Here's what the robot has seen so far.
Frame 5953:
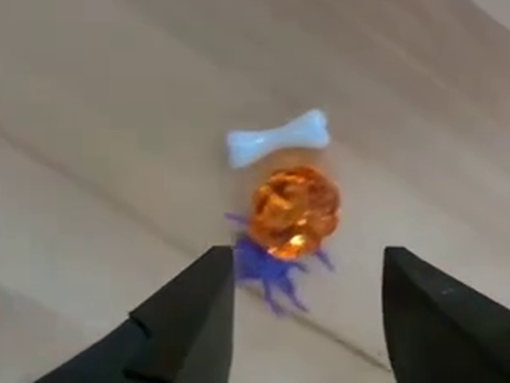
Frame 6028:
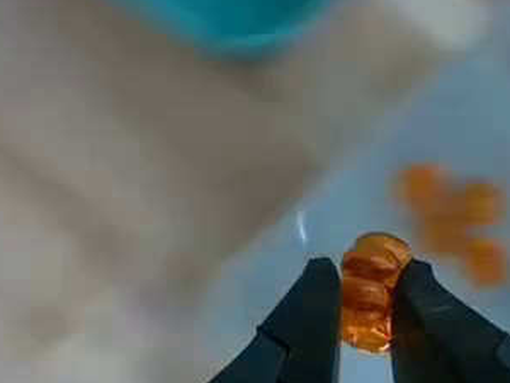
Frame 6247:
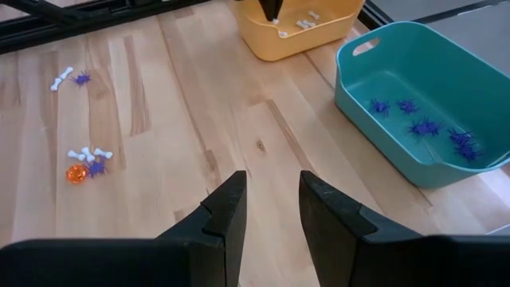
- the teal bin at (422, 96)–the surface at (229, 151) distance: 28.6 cm
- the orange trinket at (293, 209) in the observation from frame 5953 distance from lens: 13.2 cm
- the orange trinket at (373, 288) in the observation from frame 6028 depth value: 9.8 cm
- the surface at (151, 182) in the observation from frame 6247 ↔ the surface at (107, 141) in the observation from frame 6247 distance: 9.9 cm
